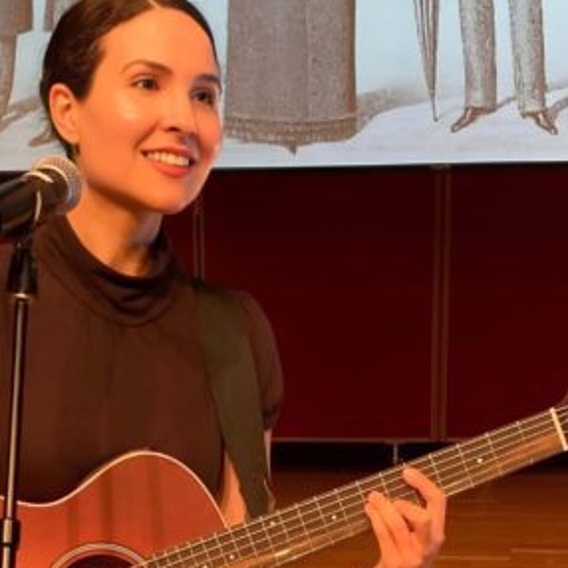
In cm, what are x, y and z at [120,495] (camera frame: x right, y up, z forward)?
(-19, -25, 127)

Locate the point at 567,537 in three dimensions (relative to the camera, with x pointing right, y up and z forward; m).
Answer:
(0.97, -0.87, 3.74)

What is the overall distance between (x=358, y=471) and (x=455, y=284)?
880 millimetres

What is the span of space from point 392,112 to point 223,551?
2.92 m

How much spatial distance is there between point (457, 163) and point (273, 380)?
9.27 feet

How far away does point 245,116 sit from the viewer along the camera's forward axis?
158 inches

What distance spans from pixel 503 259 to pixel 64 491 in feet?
10.9

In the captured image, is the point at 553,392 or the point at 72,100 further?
the point at 553,392

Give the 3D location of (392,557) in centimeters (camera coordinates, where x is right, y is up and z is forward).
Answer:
(13, -32, 127)

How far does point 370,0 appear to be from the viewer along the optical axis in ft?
12.8

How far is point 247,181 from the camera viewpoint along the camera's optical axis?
431cm

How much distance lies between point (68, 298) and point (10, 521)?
0.33 metres

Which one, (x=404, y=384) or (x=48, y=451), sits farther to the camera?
(x=404, y=384)

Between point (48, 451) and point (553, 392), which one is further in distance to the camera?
point (553, 392)

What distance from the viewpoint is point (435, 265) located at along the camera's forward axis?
435 cm

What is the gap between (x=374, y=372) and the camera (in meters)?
4.43

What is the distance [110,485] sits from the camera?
4.13 ft

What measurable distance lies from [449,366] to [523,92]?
1151 millimetres

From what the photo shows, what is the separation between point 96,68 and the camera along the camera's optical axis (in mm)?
1204

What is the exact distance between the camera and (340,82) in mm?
3979

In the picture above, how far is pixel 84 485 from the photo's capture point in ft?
4.10
